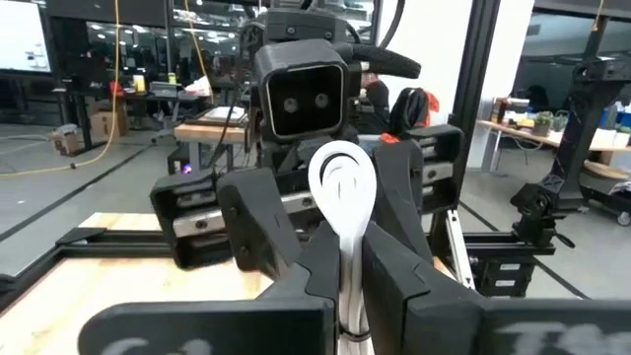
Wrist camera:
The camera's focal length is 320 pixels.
I'd like to know which is nearer the camera: the surface at x=218, y=212 or the surface at x=41, y=246.
a. the surface at x=41, y=246
b. the surface at x=218, y=212

b

the surface at x=172, y=142 or the surface at x=28, y=176 nearer to camera
a. the surface at x=172, y=142
b. the surface at x=28, y=176

b

Straight-line distance, the surface at x=188, y=163 to the surface at x=28, y=176?
a. 1.04 metres
b. 1.89 metres

b

the depth at the surface at x=188, y=163?
a. 2.52 metres
b. 1.50 metres

a

Give the depth of the surface at x=170, y=239 relative to the camera.
a. 0.17 metres
b. 0.28 metres

a

Find the real distance, not the image one, between the surface at x=172, y=142 and the surface at x=41, y=246.
a. 5.82 metres
b. 2.73 metres

b

